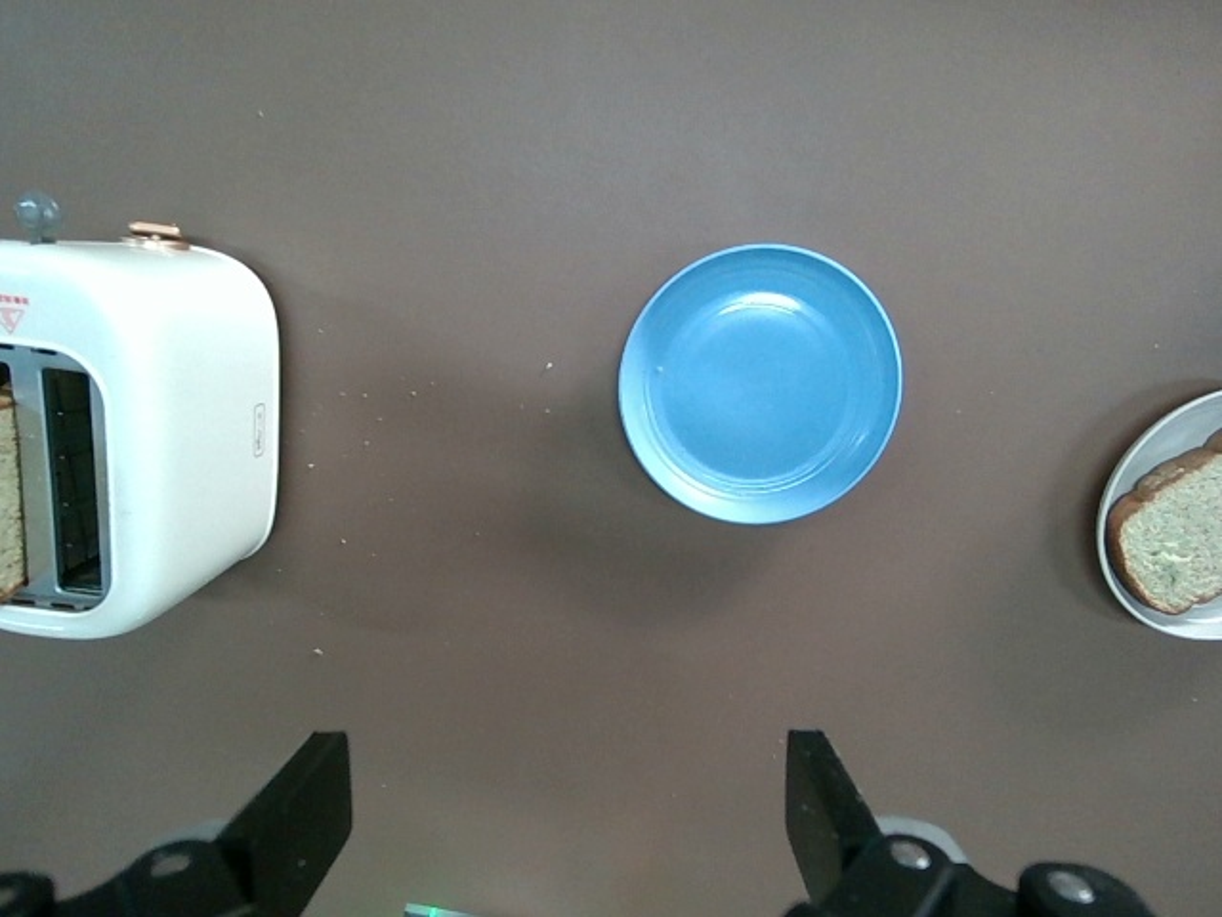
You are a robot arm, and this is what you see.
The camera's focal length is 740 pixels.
- Teleop here, how wide is the blue plate at (758, 384) so I can set the jaws in centimeters?
- 19.8 centimeters
- Estimate how far the blue plate at (758, 384) lies from the toaster at (161, 438) in the physical scene. (in centimeters)
- 38.2 centimeters
- Which one is less deep in the scene, the blue plate at (758, 384) or the toaster at (161, 438)?
- The toaster
